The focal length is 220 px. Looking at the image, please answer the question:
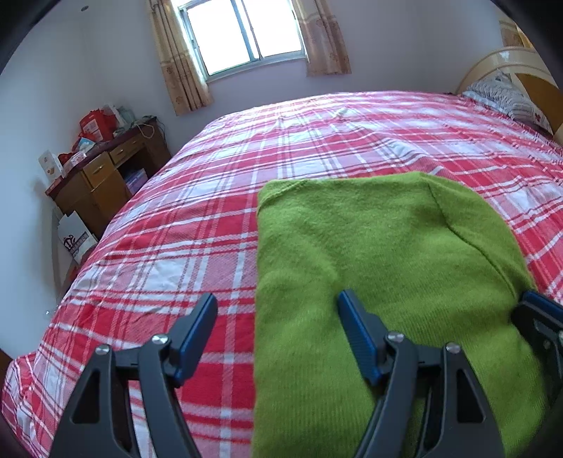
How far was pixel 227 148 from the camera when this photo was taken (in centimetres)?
49.1

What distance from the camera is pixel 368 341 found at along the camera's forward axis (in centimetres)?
7.5

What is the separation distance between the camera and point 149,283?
0.661ft

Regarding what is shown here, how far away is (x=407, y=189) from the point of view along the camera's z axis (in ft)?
0.533

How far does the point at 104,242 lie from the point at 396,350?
1.524 ft

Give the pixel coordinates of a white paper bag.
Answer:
(75, 240)

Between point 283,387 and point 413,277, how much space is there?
10.4cm

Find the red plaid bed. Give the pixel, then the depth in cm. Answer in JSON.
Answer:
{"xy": [197, 218], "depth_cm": 26.9}

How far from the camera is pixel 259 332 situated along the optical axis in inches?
4.53

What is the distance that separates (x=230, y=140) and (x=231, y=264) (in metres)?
0.487

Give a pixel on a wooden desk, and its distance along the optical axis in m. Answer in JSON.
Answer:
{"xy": [102, 169], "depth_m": 1.084}

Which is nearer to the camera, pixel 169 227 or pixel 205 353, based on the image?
pixel 205 353

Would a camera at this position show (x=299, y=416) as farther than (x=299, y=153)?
No

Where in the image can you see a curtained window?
(243, 31)

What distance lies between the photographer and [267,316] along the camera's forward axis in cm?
12.0

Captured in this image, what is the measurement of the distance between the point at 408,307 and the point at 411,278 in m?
0.021

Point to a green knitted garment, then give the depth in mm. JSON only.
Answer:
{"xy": [380, 254], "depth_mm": 136}

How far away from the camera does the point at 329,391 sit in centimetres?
7.7

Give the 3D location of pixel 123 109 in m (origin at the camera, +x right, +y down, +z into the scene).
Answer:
(-1.560, -1.338, 1.499)

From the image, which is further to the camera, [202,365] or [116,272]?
[116,272]

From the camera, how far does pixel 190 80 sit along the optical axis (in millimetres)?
1426

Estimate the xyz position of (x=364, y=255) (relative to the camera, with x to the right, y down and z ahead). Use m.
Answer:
(0.062, 0.011, 0.139)
